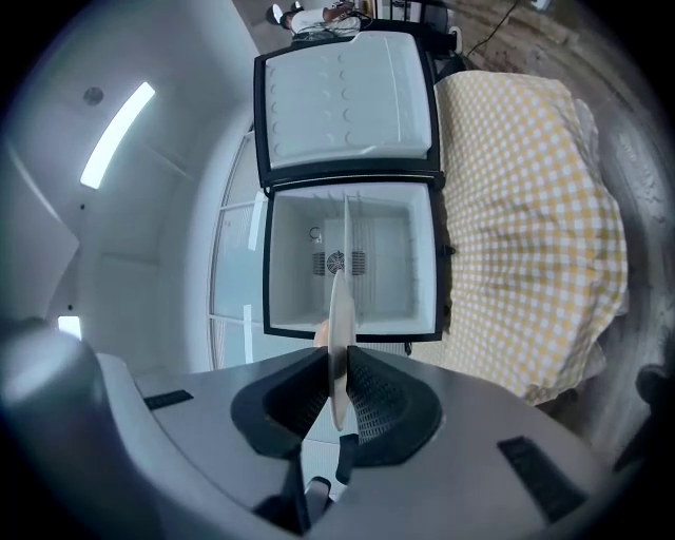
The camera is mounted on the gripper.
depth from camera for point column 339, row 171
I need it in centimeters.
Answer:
roughly 34.5 centimeters
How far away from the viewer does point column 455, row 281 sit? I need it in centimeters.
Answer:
roughly 32.6 centimeters
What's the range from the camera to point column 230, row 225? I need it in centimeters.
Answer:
roughly 138.3 centimeters
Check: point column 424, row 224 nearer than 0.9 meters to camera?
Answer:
yes
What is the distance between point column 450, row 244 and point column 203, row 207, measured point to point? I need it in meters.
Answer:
roughly 2.270 meters
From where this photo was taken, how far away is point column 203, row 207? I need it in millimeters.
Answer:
roughly 1469 millimeters
